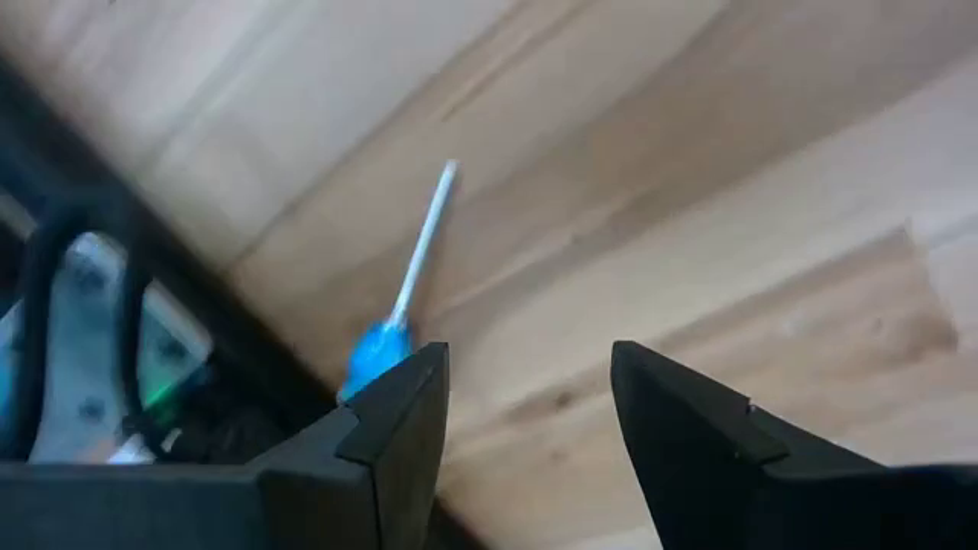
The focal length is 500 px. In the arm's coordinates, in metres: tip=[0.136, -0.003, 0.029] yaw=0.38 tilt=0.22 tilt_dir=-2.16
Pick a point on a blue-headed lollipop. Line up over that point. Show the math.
Blue-headed lollipop: at (401, 291)
Going straight down, the gripper lands at: (553, 277)
Offset right in the picture ≈ -0.049 m
Offset up in the picture ≈ -0.009 m
Picture right, in the arm's axes = (cos(yaw), sin(yaw)) = (cos(0.38), sin(0.38)) = (0.929, 0.371)
Picture up, in the arm's axes = (-sin(yaw), cos(yaw)) = (-0.371, 0.929)
Move = offset right × picture right + offset up × picture up = -0.049 × (0.929, 0.371) + (-0.009) × (-0.371, 0.929) = (-0.042, -0.027) m
Goal = tip + move = (0.136, -0.003) + (-0.042, -0.027) = (0.094, -0.030) m
Length of the move = √((-0.042)² + (-0.027)²) = 0.050 m
Lined up to begin with (within 0.02 m)? 0.050 ≥ 0.02, so no
